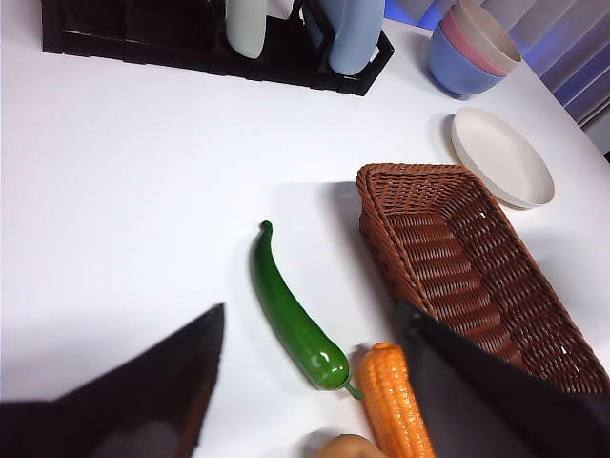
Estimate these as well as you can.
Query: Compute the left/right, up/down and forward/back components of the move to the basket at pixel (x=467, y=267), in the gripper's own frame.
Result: right: 0.181 metres, down: 0.147 metres, forward: 0.343 metres
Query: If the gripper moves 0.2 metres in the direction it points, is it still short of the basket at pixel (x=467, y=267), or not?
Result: yes
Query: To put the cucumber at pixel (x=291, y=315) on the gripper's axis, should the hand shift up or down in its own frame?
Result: down
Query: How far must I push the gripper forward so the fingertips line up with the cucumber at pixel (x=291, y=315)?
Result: 0.188 metres
